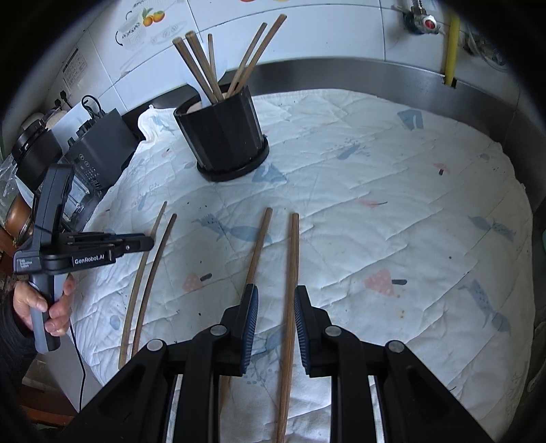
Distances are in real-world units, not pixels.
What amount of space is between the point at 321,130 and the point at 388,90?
0.151m

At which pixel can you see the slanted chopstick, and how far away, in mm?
(259,245), 204 mm

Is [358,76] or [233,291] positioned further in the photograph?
[358,76]

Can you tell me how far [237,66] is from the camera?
0.311 m

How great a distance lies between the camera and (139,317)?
0.607 feet

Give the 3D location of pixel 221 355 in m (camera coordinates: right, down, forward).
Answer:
(-0.020, 0.046, 0.068)

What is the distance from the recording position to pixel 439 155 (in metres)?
0.224

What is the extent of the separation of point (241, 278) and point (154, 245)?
0.136m

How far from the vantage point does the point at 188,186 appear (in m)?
0.291

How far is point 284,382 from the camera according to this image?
13.0 cm

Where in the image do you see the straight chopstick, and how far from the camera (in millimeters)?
(293, 266), 183 millimeters

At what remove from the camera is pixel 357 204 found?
0.212 metres

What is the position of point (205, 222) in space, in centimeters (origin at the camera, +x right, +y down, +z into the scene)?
(-8.3, -1.5, 24.2)

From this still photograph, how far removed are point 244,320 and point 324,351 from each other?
3.6cm

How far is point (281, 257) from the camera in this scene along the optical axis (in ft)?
0.641

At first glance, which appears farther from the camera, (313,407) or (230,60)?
(230,60)

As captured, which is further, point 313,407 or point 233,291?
point 233,291

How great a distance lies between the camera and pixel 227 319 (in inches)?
3.45

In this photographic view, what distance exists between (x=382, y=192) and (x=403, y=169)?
0.059 metres
